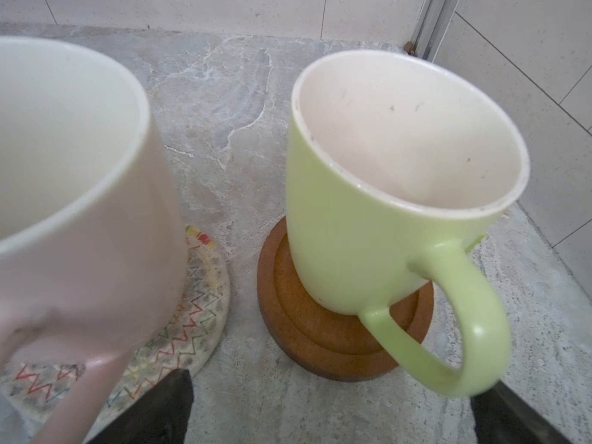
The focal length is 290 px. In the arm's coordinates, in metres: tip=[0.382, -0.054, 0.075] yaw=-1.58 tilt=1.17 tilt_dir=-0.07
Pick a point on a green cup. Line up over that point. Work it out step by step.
Green cup: at (372, 195)
Going straight down, the gripper lands at: (309, 415)
Gap right in the picture ≈ 0.004 m
Gap up in the picture ≈ 0.030 m
Picture right, in the arm's axes = (cos(yaw), sin(yaw)) = (cos(-1.58), sin(-1.58)) = (-0.009, -1.000)
Picture up, in the arm's axes = (-sin(yaw), cos(yaw)) = (1.000, -0.009)
Move = gap right · picture right + gap up · picture up = 0.004 · (-0.009, -1.000) + 0.030 · (1.000, -0.009) = (0.030, -0.004) m
Target = tip + move = (0.382, -0.054) + (0.030, -0.004) = (0.412, -0.058) m
Length of the move = √(0.030² + (-0.004)²) = 0.030 m
Lined up before the move (within 0.02 m)? 0.030 ≥ 0.02, so no
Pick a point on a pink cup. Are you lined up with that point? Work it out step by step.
Pink cup: at (40, 169)
Going straight down, the gripper lands at: (309, 415)
Gap right in the picture ≈ -0.113 m
Gap up in the picture ≈ 0.060 m
Picture right, in the arm's axes = (cos(yaw), sin(yaw)) = (cos(-1.58), sin(-1.58)) = (-0.009, -1.000)
Picture up, in the arm's axes = (-sin(yaw), cos(yaw)) = (1.000, -0.009)
Move = gap right · picture right + gap up · picture up = -0.113 · (-0.009, -1.000) + 0.060 · (1.000, -0.009) = (0.061, 0.112) m
Target = tip + move = (0.382, -0.054) + (0.061, 0.112) = (0.443, 0.058) m
Length of the move = √(0.061² + 0.112²) = 0.128 m
Lined up (within 0.02 m)? 0.128 ≥ 0.02, so no
